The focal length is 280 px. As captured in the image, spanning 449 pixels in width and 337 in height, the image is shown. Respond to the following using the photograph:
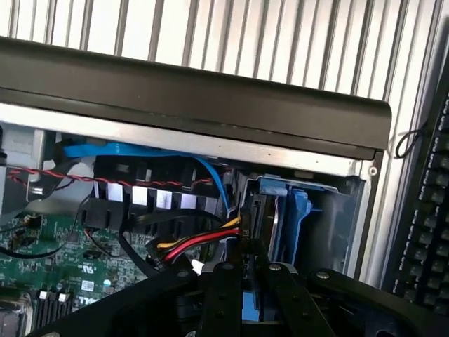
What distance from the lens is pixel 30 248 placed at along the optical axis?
0.311 m

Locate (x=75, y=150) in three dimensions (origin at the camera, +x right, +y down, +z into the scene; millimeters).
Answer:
(-95, -13, 175)

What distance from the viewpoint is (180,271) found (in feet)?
0.341

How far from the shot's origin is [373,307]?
8.5 cm

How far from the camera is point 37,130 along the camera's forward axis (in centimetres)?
16.1

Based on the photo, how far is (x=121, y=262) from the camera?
1.036 ft

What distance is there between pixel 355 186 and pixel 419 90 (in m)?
0.247

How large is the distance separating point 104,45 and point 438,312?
49.8 centimetres

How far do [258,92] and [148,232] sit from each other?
0.155 meters

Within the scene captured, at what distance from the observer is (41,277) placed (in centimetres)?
31.5

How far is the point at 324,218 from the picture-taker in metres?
0.212

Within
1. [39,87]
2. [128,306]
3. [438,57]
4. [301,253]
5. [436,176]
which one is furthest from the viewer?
[438,57]

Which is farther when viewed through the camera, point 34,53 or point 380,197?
point 380,197

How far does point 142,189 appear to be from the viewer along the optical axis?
9.05 inches

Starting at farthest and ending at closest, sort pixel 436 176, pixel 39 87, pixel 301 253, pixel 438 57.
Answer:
pixel 438 57, pixel 436 176, pixel 301 253, pixel 39 87

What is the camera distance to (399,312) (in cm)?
8.0

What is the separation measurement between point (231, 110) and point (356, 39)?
0.844ft

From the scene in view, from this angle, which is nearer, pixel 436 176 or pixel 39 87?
pixel 39 87

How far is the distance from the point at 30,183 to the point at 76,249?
17.8 cm

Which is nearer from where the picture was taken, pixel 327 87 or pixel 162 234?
pixel 162 234

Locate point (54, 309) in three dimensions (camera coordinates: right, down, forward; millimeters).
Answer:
(-195, 158, 313)

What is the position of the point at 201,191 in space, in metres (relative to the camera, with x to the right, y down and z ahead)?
(-0.019, 0.017, 0.228)

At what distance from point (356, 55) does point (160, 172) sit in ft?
0.888
